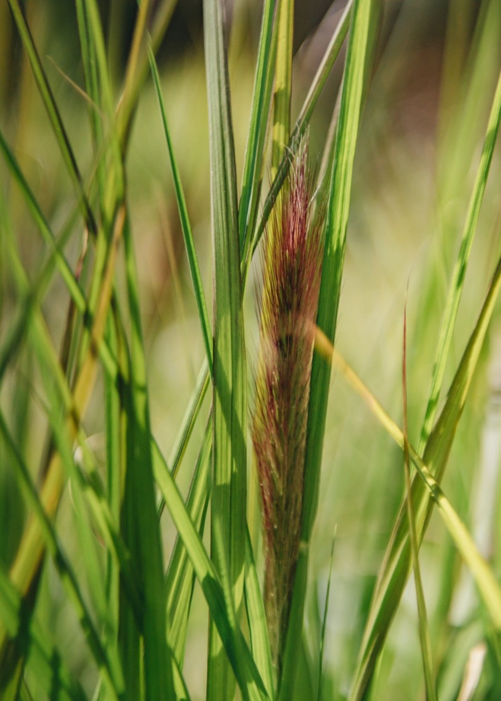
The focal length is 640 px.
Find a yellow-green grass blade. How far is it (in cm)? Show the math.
Position in the image: (185, 220)
Edge pixels: (151, 48), (210, 371)
Size in pixels = √((210 - 151)² + (371 - 48)²) = 328 px
Real size ≈ 8.2 cm
Depth = focal length · real size / size in pixels = 640 · 8.2 / 328 = 16.0 cm
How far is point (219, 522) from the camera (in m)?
0.159
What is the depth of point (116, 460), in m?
0.153
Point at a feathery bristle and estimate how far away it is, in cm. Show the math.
Position in the image: (285, 381)
Edge pixels: (276, 663), (301, 146)
Size in pixels = √((301 - 276)² + (663 - 146)²) = 518 px
Real size ≈ 12.2 cm
Depth = focal length · real size / size in pixels = 640 · 12.2 / 518 = 15.1 cm
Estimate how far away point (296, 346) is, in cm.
14.9
